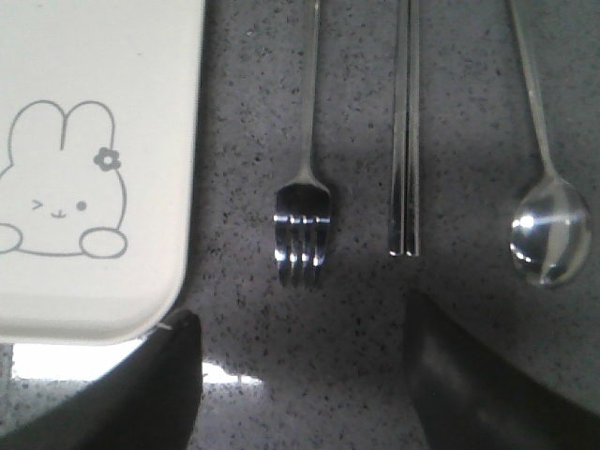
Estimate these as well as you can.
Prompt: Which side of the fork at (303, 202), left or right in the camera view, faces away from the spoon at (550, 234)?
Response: left

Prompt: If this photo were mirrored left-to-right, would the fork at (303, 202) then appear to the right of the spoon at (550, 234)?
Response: yes

